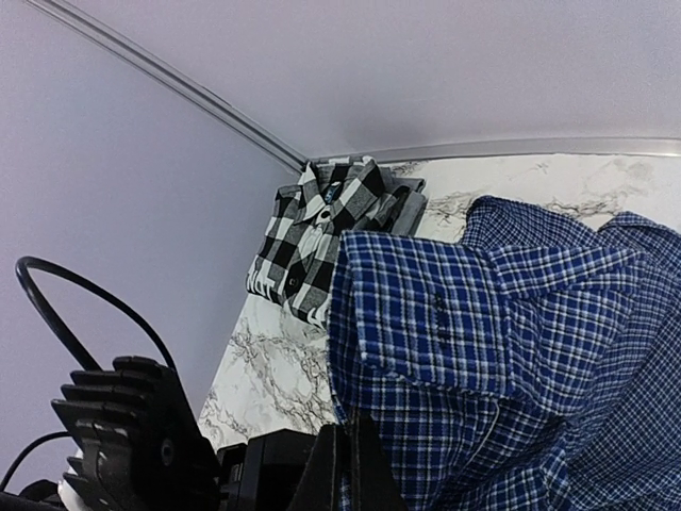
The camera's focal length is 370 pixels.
Question: Depth of the plaid shirt at <314, 240> from the viewer? Use a full sentence.
Answer: The camera is separated from the plaid shirt at <314, 240> by 47.8 centimeters.

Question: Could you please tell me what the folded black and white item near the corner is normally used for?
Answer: Wearing as clothing

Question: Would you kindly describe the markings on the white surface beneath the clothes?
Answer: The white surface has a marble-like pattern of dark, irregular veins.

Question: please estimate depth for the surface at <334, 221>
Use a full sentence.
Answer: The surface at <334, 221> is at a depth of 46.8 centimeters.

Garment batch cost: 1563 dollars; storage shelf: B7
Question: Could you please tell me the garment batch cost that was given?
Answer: The garment batch cost is 1563 dollars.

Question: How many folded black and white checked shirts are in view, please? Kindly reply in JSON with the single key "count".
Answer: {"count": 1}

